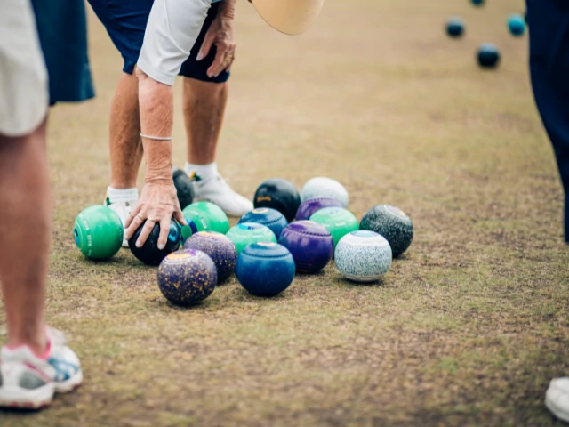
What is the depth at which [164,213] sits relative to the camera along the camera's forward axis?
126 inches

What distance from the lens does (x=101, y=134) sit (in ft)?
20.5

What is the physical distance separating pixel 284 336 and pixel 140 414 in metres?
0.71

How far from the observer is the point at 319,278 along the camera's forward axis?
3.29 metres

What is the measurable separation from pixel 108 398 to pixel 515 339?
5.07 ft

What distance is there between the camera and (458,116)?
7309 mm

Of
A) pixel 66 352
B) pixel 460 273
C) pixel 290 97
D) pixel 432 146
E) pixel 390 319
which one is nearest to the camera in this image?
pixel 66 352

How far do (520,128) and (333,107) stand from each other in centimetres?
205

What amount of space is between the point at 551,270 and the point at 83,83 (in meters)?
2.44

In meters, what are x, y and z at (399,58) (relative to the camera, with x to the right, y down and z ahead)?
(1.80, -2.43, 10.52)

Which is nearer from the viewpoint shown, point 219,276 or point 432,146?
point 219,276

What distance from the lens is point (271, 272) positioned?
114 inches

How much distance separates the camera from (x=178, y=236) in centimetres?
331

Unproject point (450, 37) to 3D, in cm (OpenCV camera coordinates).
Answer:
(311, -330, 1262)

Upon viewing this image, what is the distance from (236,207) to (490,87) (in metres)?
5.66

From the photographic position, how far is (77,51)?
2773 mm

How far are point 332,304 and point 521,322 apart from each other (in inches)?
31.1

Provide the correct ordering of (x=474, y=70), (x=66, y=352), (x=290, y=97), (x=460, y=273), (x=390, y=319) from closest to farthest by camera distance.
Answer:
(x=66, y=352)
(x=390, y=319)
(x=460, y=273)
(x=290, y=97)
(x=474, y=70)

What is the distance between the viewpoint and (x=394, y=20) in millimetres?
14602

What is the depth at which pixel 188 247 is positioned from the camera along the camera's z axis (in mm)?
3146

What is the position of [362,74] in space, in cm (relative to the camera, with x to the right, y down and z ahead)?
(109, -195, 942)

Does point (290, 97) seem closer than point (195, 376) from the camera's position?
No

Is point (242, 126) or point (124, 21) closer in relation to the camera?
point (124, 21)
